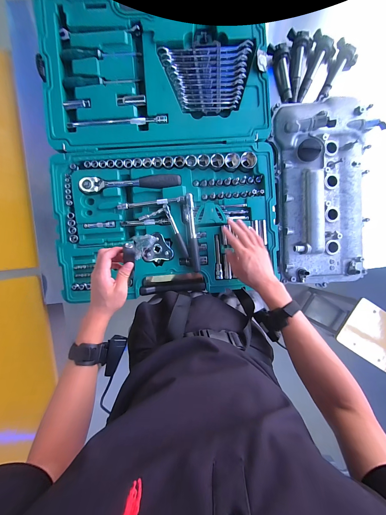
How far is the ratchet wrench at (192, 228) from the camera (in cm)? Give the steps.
Edge pixels: (187, 193), (196, 272)
Physical span across the view ≈ 20.0 cm
Span in the image = sqrt((196 - 187)^2 + (272 - 193)^2) = 80 px
Focal length ≈ 220 px
Distance from the camera = focal length * physical span / span in the image = 220 * 20.0 / 80 = 55.0 cm
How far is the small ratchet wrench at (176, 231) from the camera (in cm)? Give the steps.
Edge pixels: (163, 204), (186, 258)
Physical span across the view ≈ 14.8 cm
Span in the image = sqrt((186 - 163)^2 + (258 - 204)^2) = 59 px
Distance from the camera = focal length * physical span / span in the image = 220 * 14.8 / 59 = 55.2 cm
